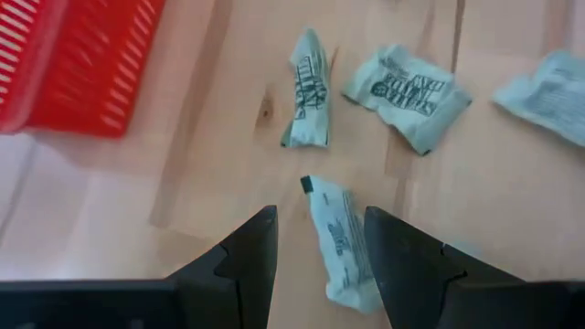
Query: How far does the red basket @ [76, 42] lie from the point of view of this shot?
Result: Approx. 12.1 centimetres.
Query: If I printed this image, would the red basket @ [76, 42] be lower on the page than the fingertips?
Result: No.
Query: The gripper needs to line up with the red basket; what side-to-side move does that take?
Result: Left: 10.1 centimetres.
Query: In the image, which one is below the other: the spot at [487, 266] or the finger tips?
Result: The spot at [487, 266].
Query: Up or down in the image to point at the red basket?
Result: Up.
